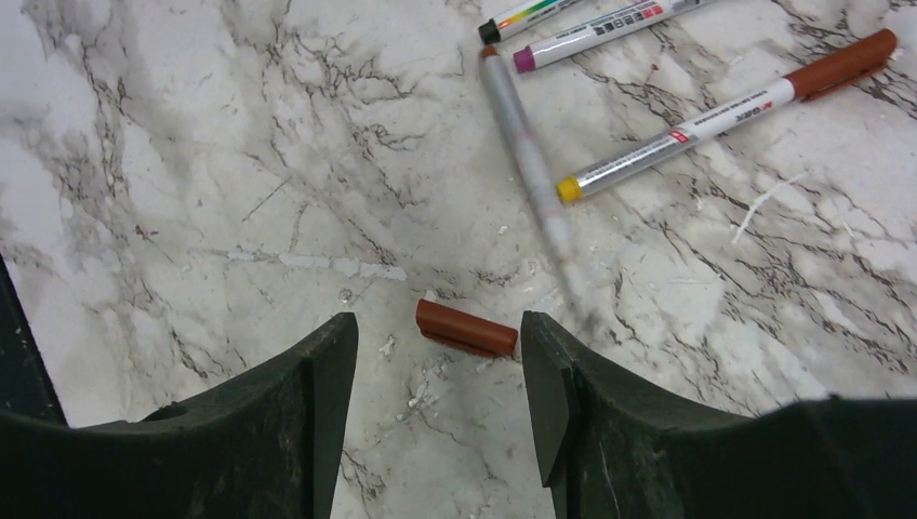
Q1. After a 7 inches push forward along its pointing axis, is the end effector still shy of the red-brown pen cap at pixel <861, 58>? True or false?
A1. False

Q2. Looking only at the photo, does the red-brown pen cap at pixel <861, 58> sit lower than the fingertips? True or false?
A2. False

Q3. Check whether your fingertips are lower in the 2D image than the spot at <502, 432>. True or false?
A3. False

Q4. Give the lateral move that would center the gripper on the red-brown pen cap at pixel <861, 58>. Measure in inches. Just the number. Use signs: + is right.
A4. 6.4

